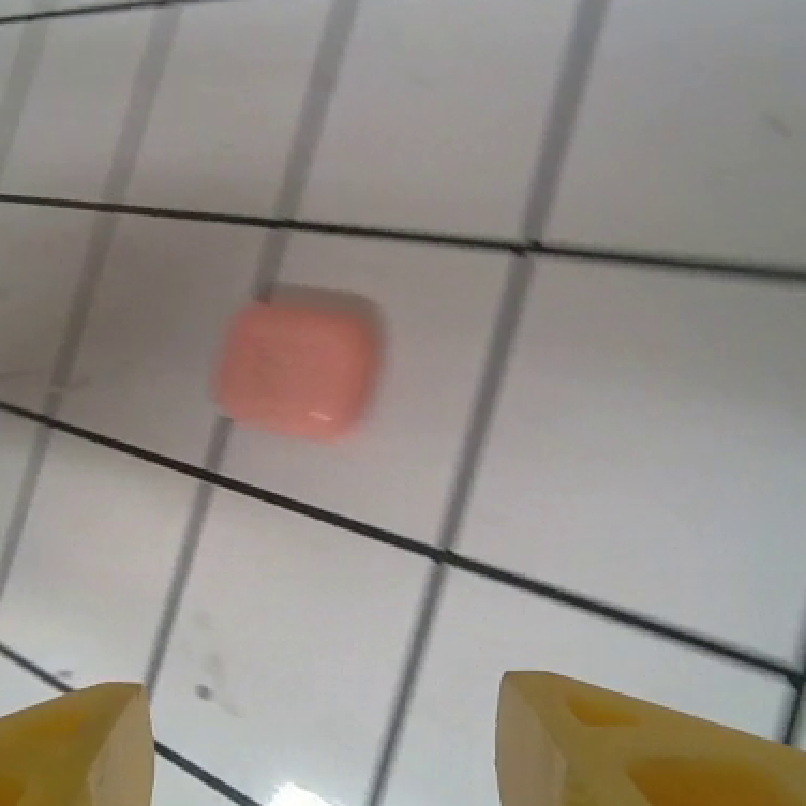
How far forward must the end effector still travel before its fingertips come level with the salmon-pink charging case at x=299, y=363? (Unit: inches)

About 7.6 in

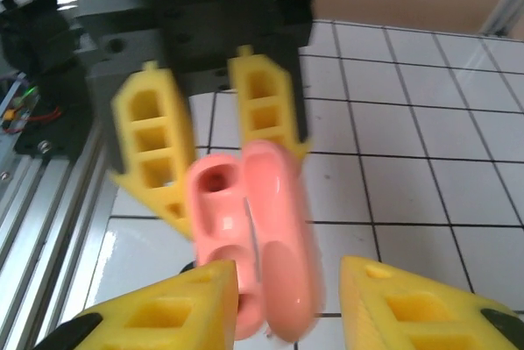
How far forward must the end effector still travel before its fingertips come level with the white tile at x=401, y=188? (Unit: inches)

About 12.2 in

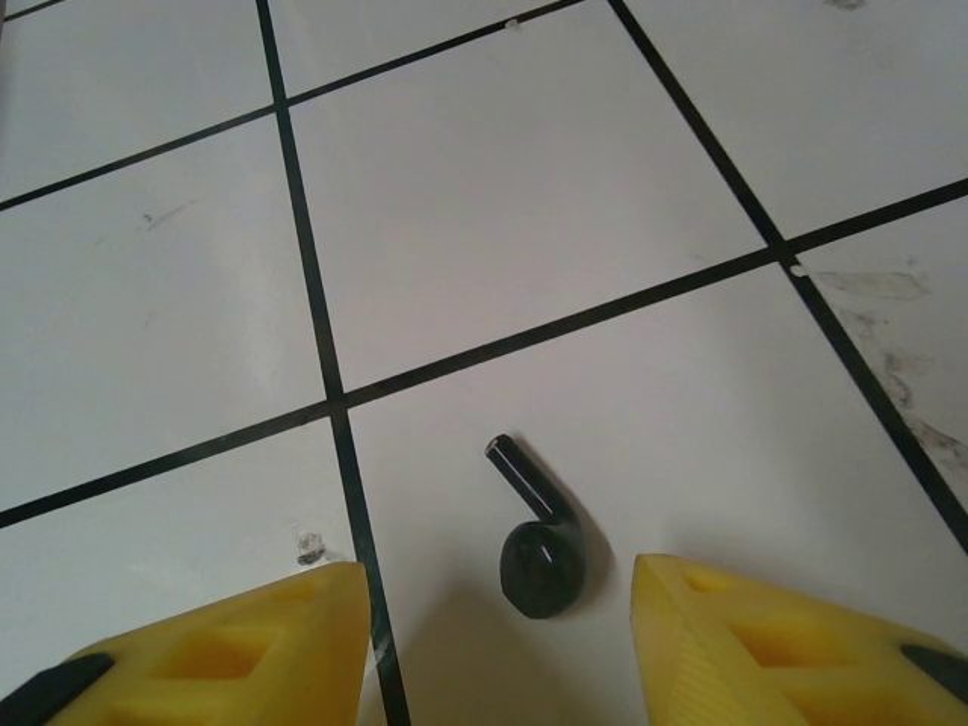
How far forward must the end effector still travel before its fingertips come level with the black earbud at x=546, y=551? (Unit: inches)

About 0.4 in

